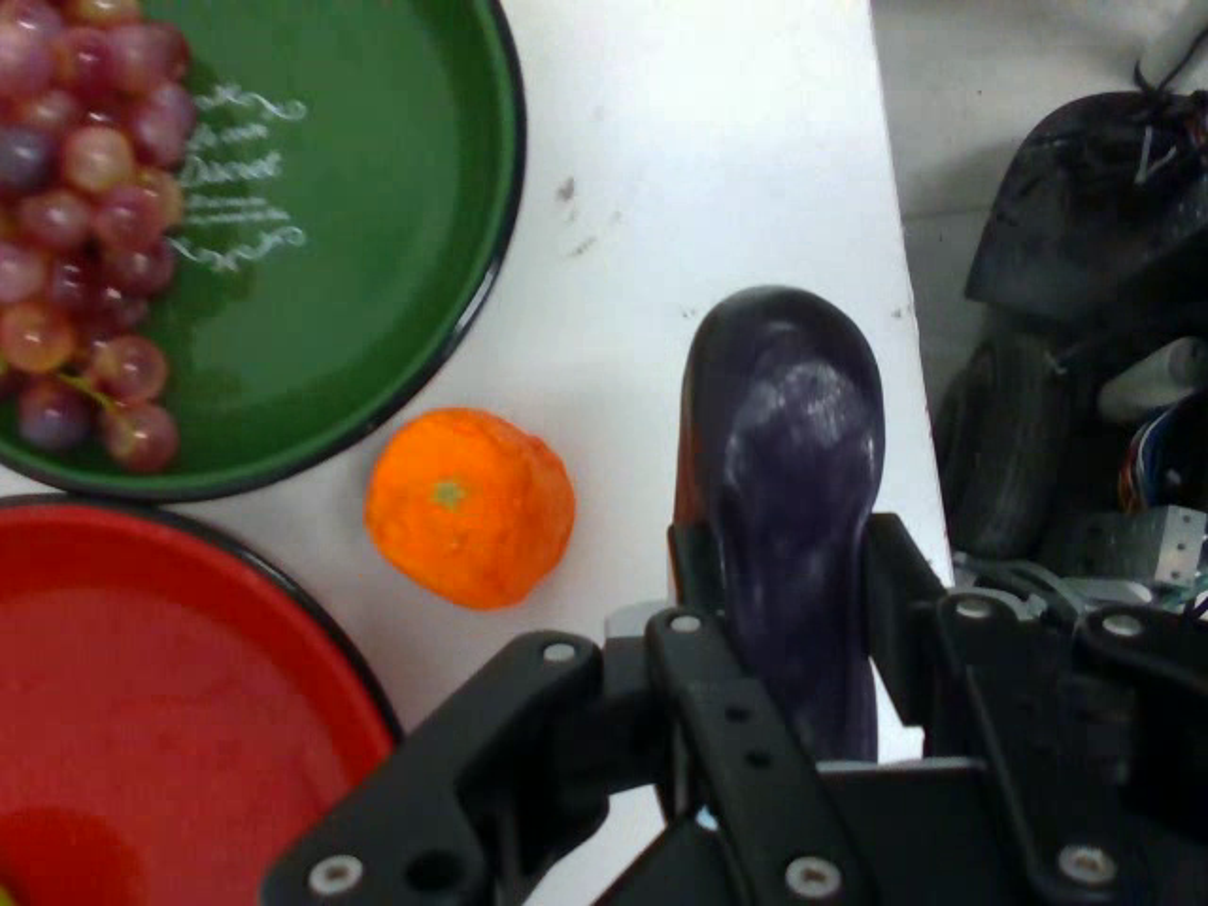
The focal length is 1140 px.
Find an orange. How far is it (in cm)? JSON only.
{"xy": [470, 506], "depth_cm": 31.7}
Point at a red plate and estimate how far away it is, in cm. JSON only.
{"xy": [168, 697], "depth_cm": 36.5}
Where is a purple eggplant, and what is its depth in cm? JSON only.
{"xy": [784, 435], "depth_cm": 19.3}
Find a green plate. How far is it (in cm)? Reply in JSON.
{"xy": [380, 284], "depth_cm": 37.5}
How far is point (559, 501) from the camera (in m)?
0.346
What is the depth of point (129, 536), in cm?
34.3
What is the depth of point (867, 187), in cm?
37.1
